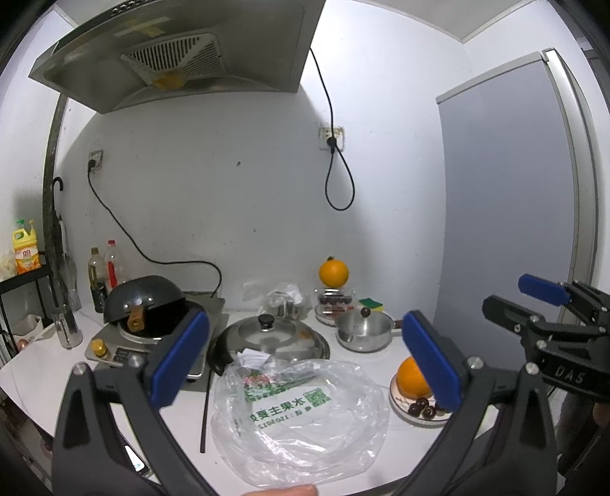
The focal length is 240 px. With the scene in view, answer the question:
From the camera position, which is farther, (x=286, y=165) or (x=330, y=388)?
(x=286, y=165)

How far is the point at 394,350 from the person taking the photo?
0.560m

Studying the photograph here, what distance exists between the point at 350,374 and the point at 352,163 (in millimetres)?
697

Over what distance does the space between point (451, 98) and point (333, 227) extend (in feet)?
2.103

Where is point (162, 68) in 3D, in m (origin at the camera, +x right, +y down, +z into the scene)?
(-0.432, -0.546, 0.458)

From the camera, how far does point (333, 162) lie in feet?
2.639

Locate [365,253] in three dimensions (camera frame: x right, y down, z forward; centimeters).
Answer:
(23.8, 2.6, 87.2)

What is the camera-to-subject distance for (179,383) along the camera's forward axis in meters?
0.069

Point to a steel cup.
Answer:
[68,328]

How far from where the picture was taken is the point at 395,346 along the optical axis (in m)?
0.579

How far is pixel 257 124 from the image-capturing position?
2.440 ft

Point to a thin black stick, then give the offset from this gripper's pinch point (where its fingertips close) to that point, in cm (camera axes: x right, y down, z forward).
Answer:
(205, 412), offset (-18.6, 28.1, 20.3)

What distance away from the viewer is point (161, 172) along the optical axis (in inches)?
28.05

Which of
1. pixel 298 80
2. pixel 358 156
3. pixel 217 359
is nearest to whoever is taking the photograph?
pixel 217 359

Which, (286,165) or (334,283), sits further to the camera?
(286,165)

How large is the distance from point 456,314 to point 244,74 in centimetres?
108.5

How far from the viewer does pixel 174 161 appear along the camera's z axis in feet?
2.348

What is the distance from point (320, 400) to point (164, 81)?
0.978 m

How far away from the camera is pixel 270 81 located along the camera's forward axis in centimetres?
67.3
